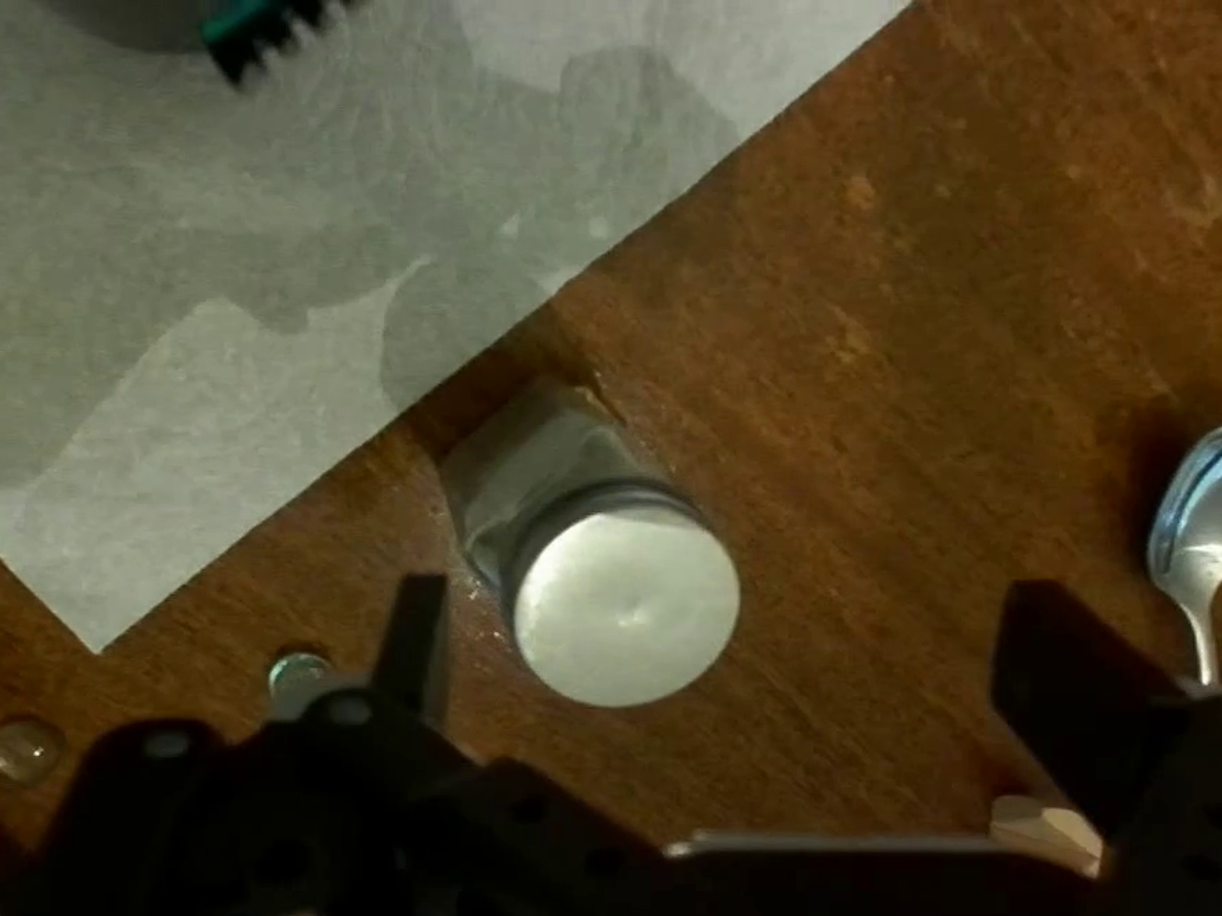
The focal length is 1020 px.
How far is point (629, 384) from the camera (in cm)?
28.4
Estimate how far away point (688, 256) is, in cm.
27.7
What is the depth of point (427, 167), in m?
0.259
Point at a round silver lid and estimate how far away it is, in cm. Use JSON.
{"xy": [625, 596], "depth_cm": 18.3}
